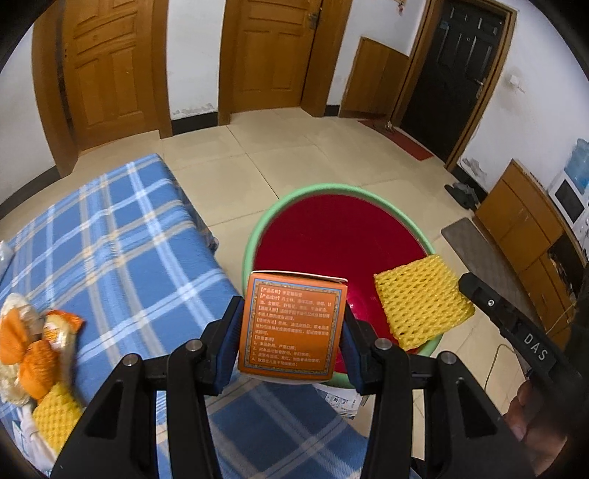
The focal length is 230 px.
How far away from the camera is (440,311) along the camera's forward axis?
0.509 feet

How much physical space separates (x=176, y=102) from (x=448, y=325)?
172.0cm

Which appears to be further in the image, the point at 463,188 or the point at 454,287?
the point at 463,188

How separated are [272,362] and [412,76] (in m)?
2.735

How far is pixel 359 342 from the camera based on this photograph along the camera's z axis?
0.078m

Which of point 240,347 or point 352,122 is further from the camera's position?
point 352,122

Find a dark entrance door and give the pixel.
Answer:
(457,74)

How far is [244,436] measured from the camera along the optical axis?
108 millimetres

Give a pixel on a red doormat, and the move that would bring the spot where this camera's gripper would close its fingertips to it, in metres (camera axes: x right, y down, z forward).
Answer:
(401, 138), offset (1.144, -1.128, 1.844)

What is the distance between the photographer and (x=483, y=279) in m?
0.950

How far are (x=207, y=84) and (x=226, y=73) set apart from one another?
0.503ft

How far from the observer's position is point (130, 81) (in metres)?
0.982

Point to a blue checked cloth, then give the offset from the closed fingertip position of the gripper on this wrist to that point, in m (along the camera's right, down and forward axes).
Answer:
(110, 240), offset (-0.189, -0.039, 0.051)

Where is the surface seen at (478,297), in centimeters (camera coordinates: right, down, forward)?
(14.7, 4.2, 13.0)

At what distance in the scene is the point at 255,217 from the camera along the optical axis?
3.230ft

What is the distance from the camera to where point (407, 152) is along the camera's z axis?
1.759 metres

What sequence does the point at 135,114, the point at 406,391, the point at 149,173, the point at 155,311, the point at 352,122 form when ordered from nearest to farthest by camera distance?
the point at 406,391
the point at 155,311
the point at 149,173
the point at 135,114
the point at 352,122

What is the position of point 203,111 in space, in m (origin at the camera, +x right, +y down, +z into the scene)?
(-0.640, -0.953, 1.339)

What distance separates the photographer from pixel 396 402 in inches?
1.84

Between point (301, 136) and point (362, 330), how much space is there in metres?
1.679
